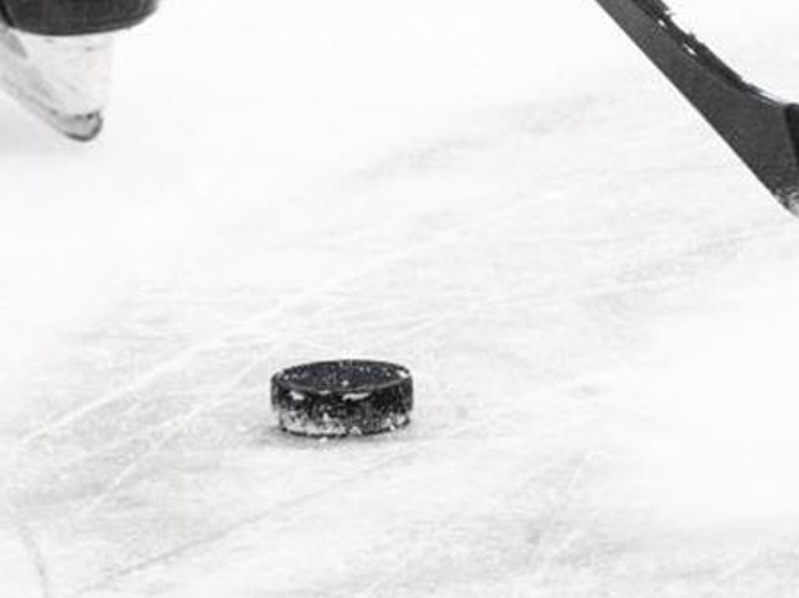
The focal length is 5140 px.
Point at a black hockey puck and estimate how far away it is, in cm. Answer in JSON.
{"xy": [340, 398], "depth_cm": 257.0}
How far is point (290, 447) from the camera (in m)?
2.570
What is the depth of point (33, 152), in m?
2.978
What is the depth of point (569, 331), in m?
2.691
